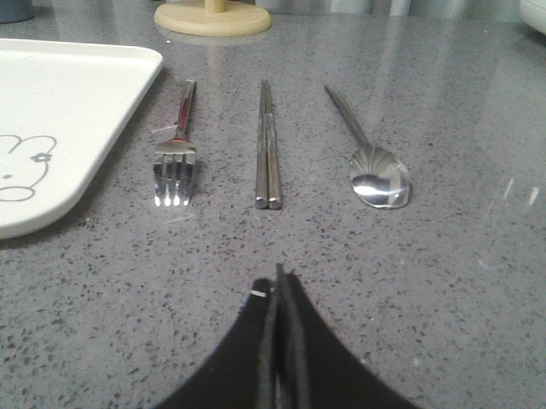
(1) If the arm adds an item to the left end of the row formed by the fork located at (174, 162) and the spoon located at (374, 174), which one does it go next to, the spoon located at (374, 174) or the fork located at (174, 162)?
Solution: The fork.
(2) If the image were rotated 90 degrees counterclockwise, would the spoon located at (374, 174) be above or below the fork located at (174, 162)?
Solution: Above.
